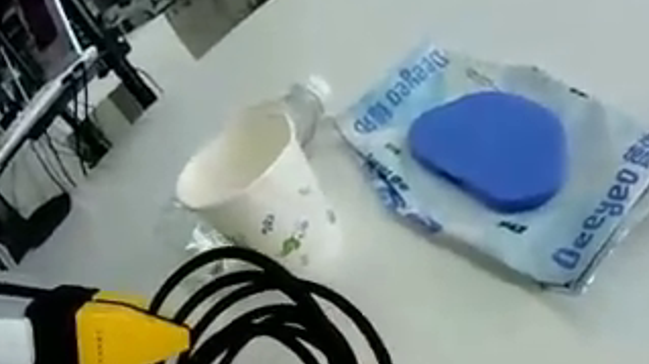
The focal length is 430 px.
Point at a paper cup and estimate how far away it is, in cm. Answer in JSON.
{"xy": [281, 224], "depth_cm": 20.6}
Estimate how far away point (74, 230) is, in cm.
47.4
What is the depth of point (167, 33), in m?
1.90
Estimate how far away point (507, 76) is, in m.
0.27
